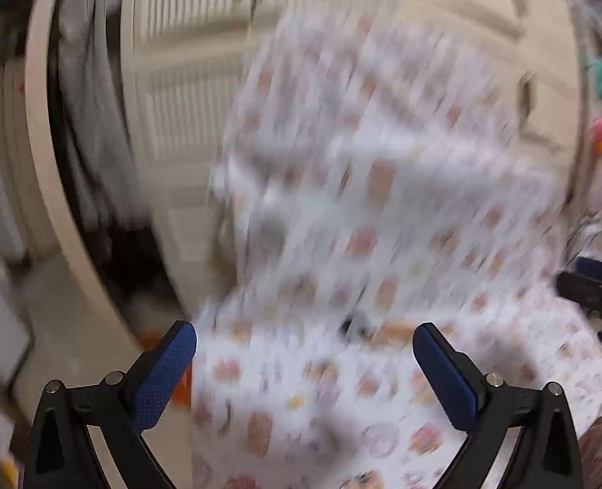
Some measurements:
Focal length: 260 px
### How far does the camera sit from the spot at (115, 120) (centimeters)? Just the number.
33.6

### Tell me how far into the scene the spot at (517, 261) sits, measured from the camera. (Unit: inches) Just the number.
10.6

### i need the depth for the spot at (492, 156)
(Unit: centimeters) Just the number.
21.3

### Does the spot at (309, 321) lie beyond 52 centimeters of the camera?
No.

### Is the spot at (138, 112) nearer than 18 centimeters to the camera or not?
No.

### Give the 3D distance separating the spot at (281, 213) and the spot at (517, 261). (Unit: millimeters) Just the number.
329

